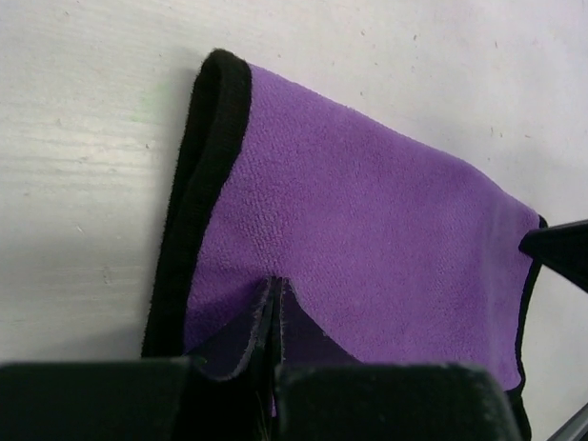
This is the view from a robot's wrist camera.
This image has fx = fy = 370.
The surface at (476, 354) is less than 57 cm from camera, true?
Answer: yes
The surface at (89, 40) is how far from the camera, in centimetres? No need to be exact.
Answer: 11 cm
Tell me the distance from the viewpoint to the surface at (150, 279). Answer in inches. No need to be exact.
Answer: 5 in
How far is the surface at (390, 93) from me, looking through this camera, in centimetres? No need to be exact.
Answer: 20 cm
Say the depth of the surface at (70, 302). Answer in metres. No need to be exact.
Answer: 0.11 m
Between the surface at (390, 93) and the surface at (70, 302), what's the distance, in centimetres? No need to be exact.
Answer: 17 cm
